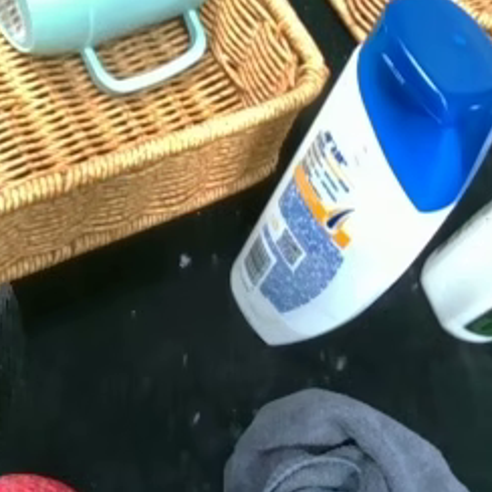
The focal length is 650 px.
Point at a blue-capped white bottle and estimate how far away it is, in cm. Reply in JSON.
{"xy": [400, 138], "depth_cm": 18.7}
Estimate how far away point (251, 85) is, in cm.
33.9
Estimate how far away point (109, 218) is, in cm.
29.2
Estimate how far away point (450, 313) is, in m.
0.33
